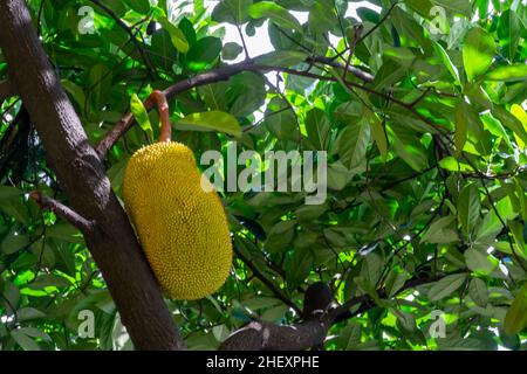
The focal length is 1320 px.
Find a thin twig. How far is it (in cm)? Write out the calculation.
Pixel: (266, 282)
Edge pixels: (233, 248), (300, 313)
Span in the image = √((300 - 233)² + (313 - 248)²) = 93 px
Real span ≈ 27.2 cm
Distance from the camera = focal length × real span / span in the image = 1320 × 27.2 / 93 = 386.1 cm
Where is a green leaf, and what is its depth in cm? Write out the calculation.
Pixel: (211, 123)
Edge pixels: (178, 120), (239, 125)
Span in the image = √((239 - 178)² + (125 - 120)²) = 61 px
Real span ≈ 14.6 cm
Distance from the camera = focal length × real span / span in the image = 1320 × 14.6 / 61 = 315.9 cm
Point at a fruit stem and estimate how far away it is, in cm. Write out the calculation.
Pixel: (163, 115)
Edge pixels: (157, 90), (169, 140)
Span in the image = √((169 - 157)² + (140 - 90)²) = 51 px
Real span ≈ 12.3 cm
Distance from the camera = focal length × real span / span in the image = 1320 × 12.3 / 51 = 318.4 cm
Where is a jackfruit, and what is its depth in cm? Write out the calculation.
Pixel: (177, 221)
Edge pixels: (149, 145), (205, 296)
Span in the image = √((205 - 149)² + (296 - 145)²) = 161 px
Real span ≈ 35.9 cm
Distance from the camera = focal length × real span / span in the image = 1320 × 35.9 / 161 = 294.3 cm
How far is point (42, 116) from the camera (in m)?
2.949
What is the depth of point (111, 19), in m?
3.743
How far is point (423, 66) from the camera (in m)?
3.232
